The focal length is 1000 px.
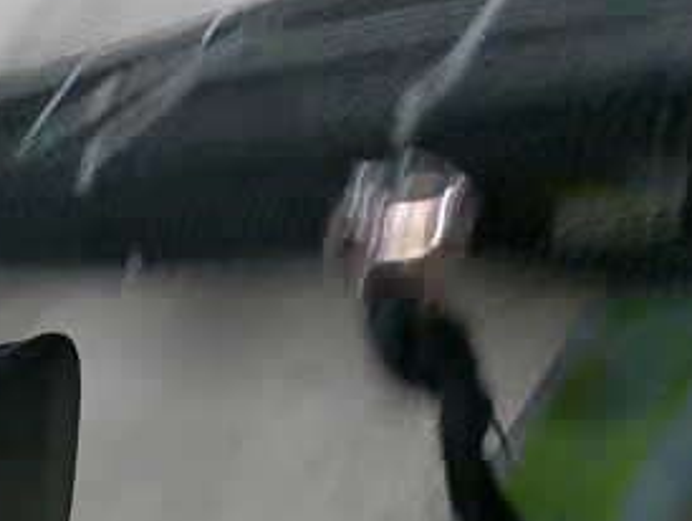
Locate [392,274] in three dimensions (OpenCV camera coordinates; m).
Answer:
(0.004, 0.001, 0.090)

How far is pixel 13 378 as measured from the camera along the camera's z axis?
0.081 meters

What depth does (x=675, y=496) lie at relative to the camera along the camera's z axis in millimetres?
123

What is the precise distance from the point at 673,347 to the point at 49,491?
0.081 metres

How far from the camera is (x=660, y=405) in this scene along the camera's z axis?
0.128m

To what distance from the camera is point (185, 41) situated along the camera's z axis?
158 millimetres

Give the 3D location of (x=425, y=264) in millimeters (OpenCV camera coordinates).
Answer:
(7, 0, 90)

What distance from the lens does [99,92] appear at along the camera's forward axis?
155 mm

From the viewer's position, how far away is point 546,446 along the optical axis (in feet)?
0.435

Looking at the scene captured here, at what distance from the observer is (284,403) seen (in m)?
0.159

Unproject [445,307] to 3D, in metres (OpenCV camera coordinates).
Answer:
(0.009, 0.004, 0.091)

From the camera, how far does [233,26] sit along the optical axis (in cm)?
15.6

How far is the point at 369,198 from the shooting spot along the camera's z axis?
95 mm
